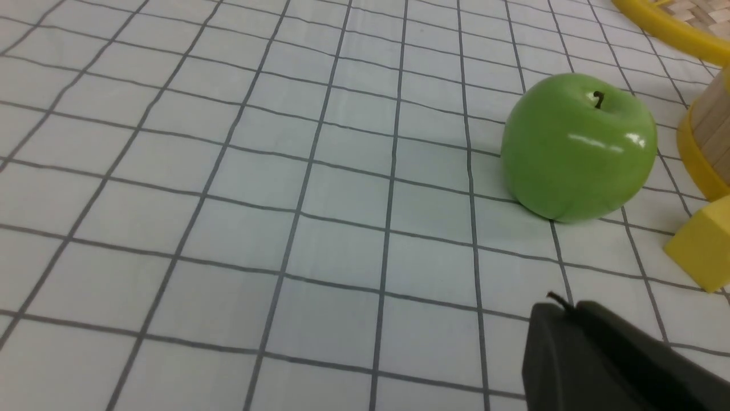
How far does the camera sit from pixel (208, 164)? 278 mm
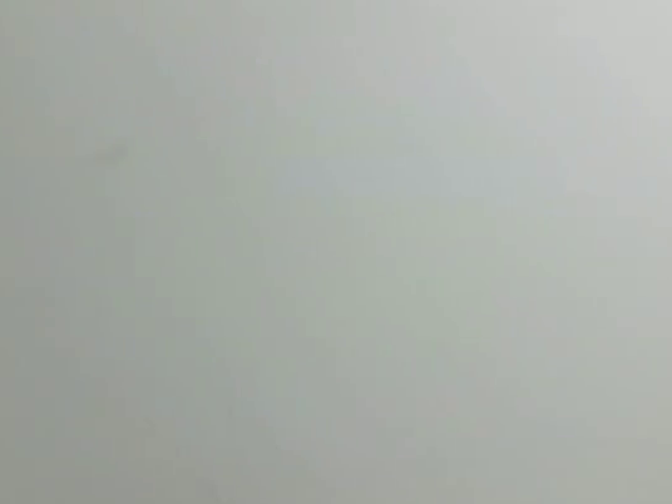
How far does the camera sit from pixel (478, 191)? 698 mm
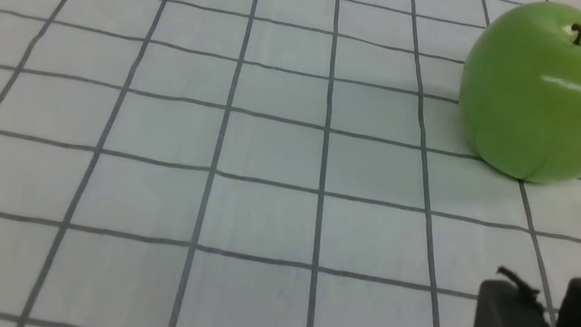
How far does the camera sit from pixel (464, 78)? 292 mm
